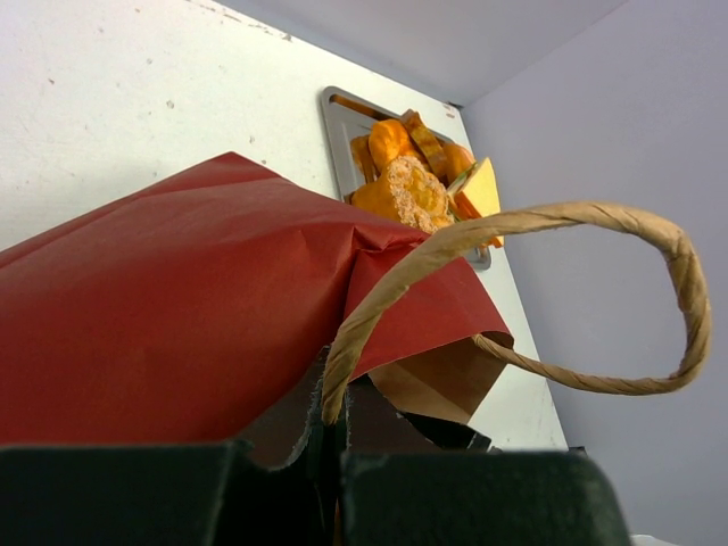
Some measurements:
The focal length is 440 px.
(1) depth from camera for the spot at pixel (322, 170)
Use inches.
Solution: 22.0 in.
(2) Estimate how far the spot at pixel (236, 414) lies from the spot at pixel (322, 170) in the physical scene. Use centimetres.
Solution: 45.7 cm.
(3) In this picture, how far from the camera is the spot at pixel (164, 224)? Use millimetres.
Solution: 200 mm.
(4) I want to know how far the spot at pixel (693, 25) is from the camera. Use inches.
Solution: 27.5 in.
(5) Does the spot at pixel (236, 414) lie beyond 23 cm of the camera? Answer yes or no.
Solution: No.
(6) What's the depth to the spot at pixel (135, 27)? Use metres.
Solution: 0.429 m.
